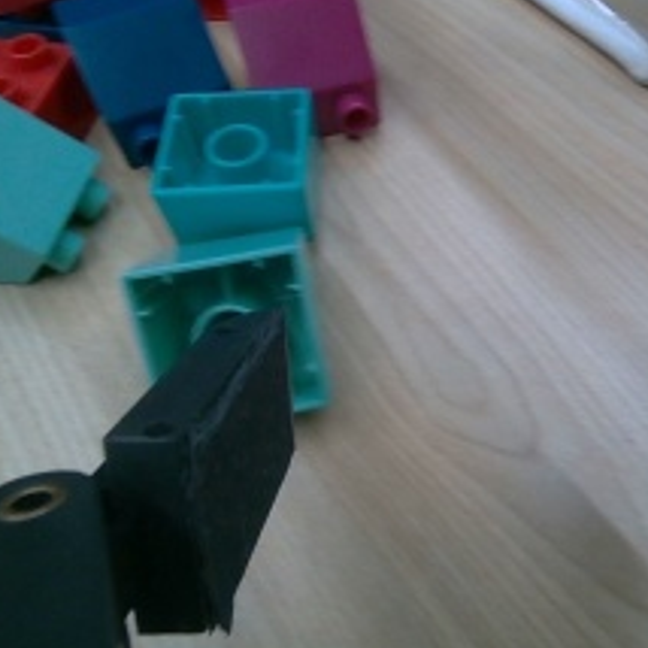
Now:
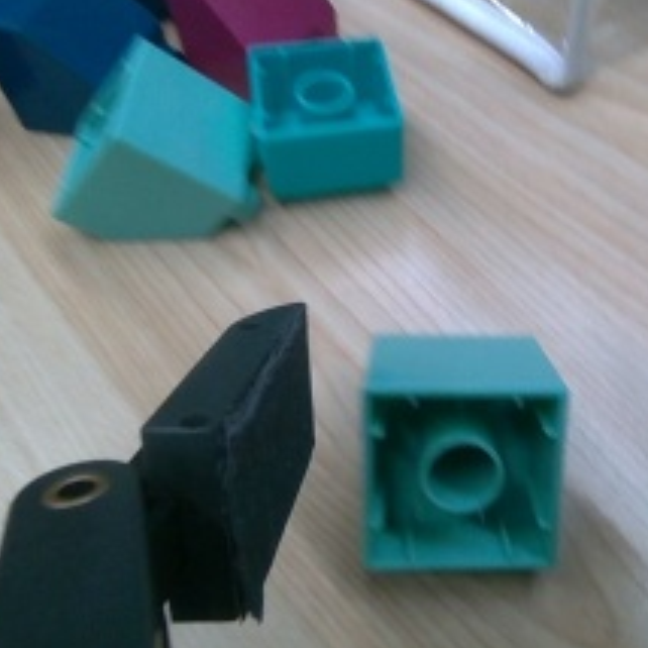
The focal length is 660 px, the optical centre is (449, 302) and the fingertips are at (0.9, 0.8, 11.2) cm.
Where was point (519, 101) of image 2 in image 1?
[607, 92]
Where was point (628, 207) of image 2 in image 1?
out of view
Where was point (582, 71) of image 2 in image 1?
out of view
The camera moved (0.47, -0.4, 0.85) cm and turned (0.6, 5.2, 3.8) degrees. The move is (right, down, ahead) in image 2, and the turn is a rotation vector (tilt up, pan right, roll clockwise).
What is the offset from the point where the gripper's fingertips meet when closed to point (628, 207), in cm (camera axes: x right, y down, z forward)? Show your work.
In image 1: out of view, so can't triangulate
Estimated depth ≈ 16.5 cm
Right of the camera = (x − centre x) × depth / focal length = (628 − 449) × 16.5 / 660 = 4.5 cm
Down from the camera = (y − centre y) × depth / focal length = (207 − 302) × 16.5 / 660 = -2.4 cm
From the fingertips = (right, down, depth) − fingertips = (4.5, -2.4, 16.5) − (0.9, 0.8, 11.2) = (3.6, -3.2, 5.3) cm
Between the fingers? no
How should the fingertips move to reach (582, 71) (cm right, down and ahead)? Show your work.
In image 1: out of view, so can't triangulate
Estimated depth ≈ 18.4 cm
Right of the camera = (x − centre x) × depth / focal length = (582 − 449) × 18.4 / 660 = 3.7 cm
Down from the camera = (y − centre y) × depth / focal length = (71 − 302) × 18.4 / 660 = -6.4 cm
From the fingertips = (right, down, depth) − fingertips = (3.7, -6.4, 18.4) − (0.9, 0.8, 11.2) = (2.8, -7.2, 7.2) cm
Between the fingers? no
